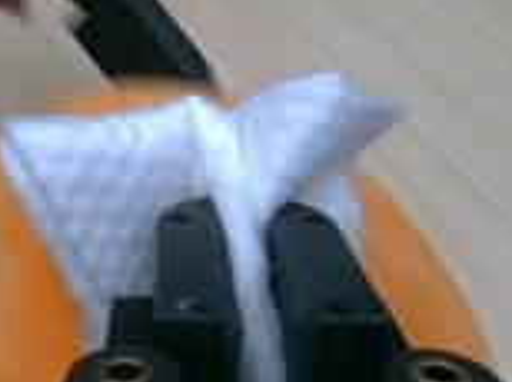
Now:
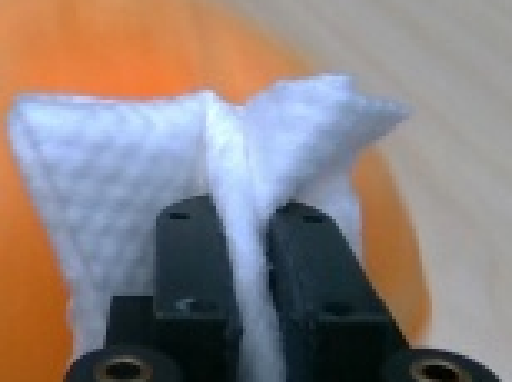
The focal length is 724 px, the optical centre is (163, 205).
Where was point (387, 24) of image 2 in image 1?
[414, 80]
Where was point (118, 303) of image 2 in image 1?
on the gripper
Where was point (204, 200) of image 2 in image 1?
moved
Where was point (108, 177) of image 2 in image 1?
moved
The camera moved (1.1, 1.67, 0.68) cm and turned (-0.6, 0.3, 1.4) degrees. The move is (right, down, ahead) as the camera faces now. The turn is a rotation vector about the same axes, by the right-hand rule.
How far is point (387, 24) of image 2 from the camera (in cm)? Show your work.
In image 1: (414, 80)
Lens distortion: small
With the camera's turn undone = (414, 80) rotated by (0.6, -0.3, -1.4) degrees = (407, 66)
Parallax in y = 66 − 24 = 42 px
Pixels from centre = 66 − 205 = -139 px
Depth = (focal length × move down − pixels from centre × move ahead) ÷ parallax = (724 × 1.67 − (-139) × 0.68) ÷ 42 = (1209.08 − (-94.52)) ÷ 42 = 1303.6 ÷ 42 = 31.0 cm
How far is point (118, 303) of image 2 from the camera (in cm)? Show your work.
In image 1: it moves with the camera, so can't triangulate
Depth by eye ≈ 8.9 cm
